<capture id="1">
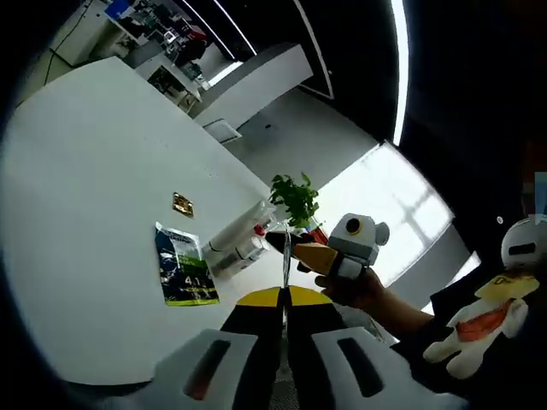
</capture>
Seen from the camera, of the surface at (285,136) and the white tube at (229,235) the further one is the surface at (285,136).
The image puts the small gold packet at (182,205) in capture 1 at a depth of 41.4 centimeters.
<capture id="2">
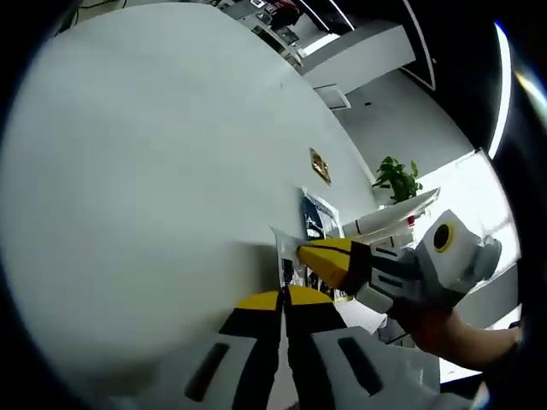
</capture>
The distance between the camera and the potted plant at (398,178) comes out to 86.5 centimeters.
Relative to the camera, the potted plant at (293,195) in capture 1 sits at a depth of 112.4 centimeters.
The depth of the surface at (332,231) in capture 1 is 28.1 centimeters.
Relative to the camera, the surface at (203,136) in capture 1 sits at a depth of 97.0 centimeters.
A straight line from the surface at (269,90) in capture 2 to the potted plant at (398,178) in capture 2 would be 89.3 centimeters long.
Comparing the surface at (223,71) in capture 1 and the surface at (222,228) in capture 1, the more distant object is the surface at (223,71) in capture 1.
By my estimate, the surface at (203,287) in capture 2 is 9.8 centimeters from the camera.
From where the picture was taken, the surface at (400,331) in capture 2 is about 110.8 centimeters away.
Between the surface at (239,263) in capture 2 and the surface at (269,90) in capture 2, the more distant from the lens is the surface at (269,90) in capture 2.
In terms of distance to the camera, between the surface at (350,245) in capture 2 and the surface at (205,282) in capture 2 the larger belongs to the surface at (350,245) in capture 2.
